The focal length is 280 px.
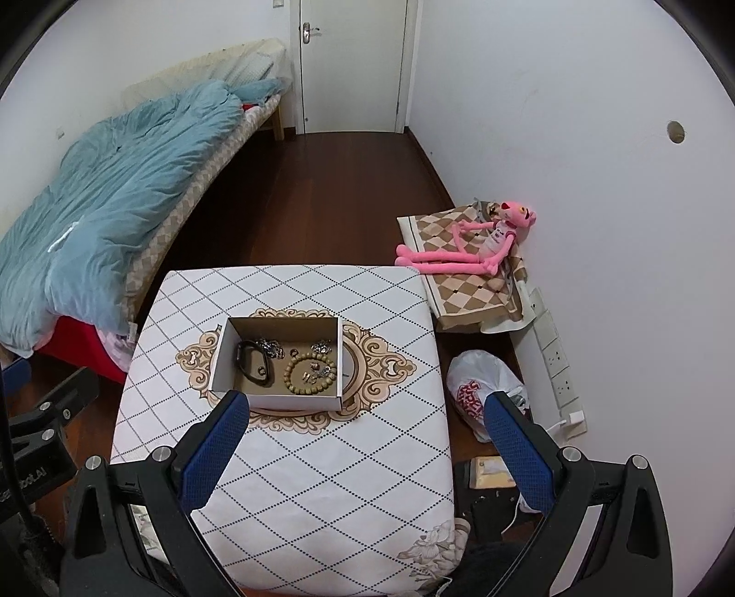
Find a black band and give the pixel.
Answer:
(253, 363)

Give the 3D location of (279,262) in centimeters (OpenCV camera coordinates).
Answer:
(-36.0, -21.1, 114.9)

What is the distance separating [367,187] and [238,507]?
158.5 cm

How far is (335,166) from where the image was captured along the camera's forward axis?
1.66 meters

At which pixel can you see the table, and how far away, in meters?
(285, 482), 0.323 meters

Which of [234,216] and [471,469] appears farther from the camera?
[234,216]

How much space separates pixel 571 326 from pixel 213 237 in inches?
58.62

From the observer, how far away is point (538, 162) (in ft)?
2.04

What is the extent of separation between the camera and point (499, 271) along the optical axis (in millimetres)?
859

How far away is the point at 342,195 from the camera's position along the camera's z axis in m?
1.45

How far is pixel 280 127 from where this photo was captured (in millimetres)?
1860

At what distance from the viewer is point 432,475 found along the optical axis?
1.104 feet

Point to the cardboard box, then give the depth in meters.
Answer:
(275, 397), 0.330 meters

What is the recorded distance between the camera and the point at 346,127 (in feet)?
6.71

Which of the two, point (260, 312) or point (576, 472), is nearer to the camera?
point (576, 472)

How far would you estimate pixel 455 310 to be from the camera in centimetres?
77.9

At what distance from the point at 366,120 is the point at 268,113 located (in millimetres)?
944

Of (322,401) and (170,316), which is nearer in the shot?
(322,401)

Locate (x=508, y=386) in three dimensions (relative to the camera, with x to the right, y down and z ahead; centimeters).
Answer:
(39.1, 20.3, 68.6)

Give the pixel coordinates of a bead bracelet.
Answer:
[310, 373]

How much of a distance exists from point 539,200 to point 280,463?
870 millimetres
